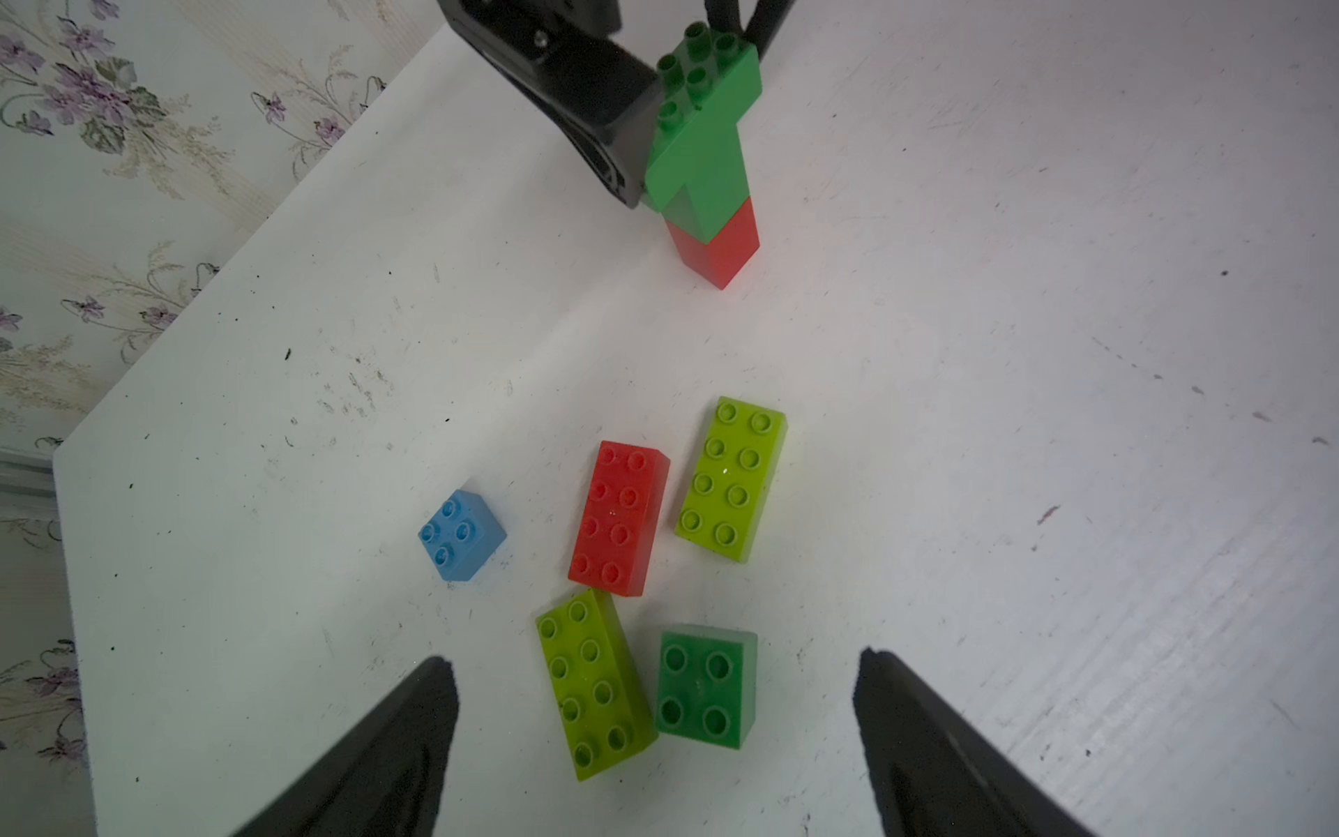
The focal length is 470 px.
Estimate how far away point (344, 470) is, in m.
0.31
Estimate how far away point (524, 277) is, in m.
0.31
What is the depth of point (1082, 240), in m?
0.21
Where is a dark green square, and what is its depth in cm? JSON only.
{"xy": [706, 684], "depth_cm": 16.9}
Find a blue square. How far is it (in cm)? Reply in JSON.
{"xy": [461, 534], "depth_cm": 24.3}
